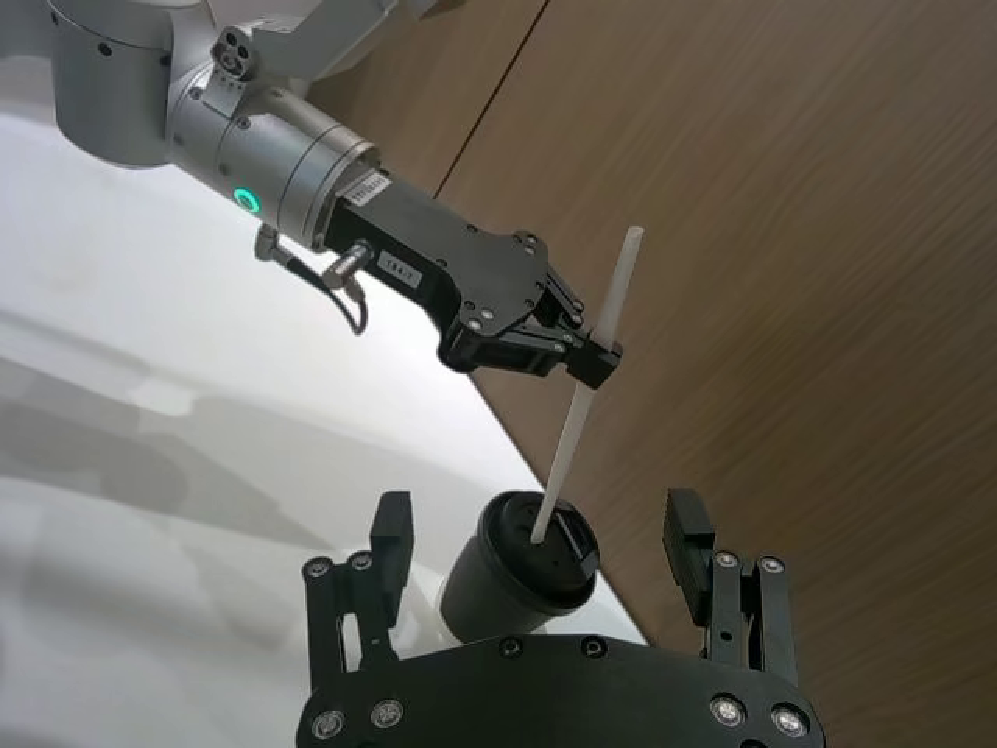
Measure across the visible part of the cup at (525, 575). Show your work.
Real size ≈ 8.7 cm
Edge pixels: (461, 552), (588, 599)
Size in the image = √((588 - 461)² + (599 - 552)²) = 135 px
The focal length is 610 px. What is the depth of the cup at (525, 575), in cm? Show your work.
Distance = focal length × real size / size in the image = 610 × 8.7 / 135 = 39.3 cm
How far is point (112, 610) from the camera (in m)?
0.333
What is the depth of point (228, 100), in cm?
25.1
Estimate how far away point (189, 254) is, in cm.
57.6
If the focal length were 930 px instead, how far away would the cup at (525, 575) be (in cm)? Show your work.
Distance = focal length × real size / size in the image = 930 × 8.7 / 135 = 59.9 cm
